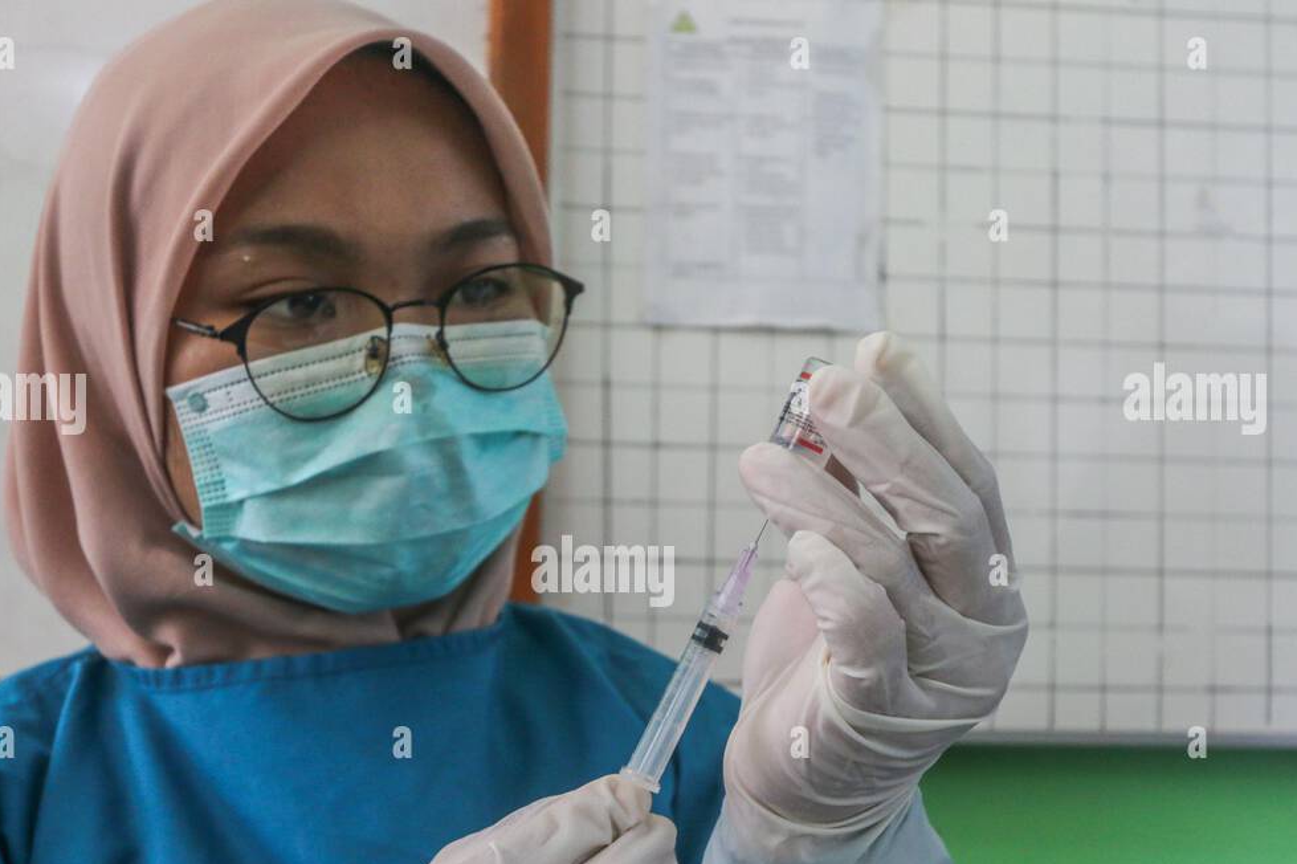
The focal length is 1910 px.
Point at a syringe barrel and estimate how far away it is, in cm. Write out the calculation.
Position in the image: (676, 706)
Opposite edges: (639, 781), (710, 612)
Apparent span = √((710 − 639)² + (781 − 612)²) = 183 px
Actual span ≈ 5.5 cm
Distance from the camera = focal length × actual span / apparent span = 1910 × 5.5 / 183 = 57.4 cm
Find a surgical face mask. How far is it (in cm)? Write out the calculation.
Position in the image: (367, 465)
Opposite edges: (174, 525), (563, 431)
Apparent span = √((563 − 174)² + (525 − 431)²) = 400 px
Actual span ≈ 13.8 cm
Distance from the camera = focal length × actual span / apparent span = 1910 × 13.8 / 400 = 65.9 cm
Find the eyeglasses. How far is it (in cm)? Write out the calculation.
Position in the image: (372, 337)
Opposite edges: (172, 322), (569, 316)
Apparent span = √((569 − 172)² + (322 − 316)²) = 397 px
Actual span ≈ 13.9 cm
Distance from the camera = focal length × actual span / apparent span = 1910 × 13.9 / 397 = 66.9 cm
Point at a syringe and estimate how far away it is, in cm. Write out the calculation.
Position in the image: (721, 608)
Opposite edges: (641, 785), (827, 365)
Apparent span = √((827 − 641)² + (785 − 365)²) = 459 px
Actual span ≈ 13.9 cm
Distance from the camera = focal length × actual span / apparent span = 1910 × 13.9 / 459 = 57.8 cm
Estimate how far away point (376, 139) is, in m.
0.659
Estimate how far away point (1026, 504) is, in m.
0.849
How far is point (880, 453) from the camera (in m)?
0.553
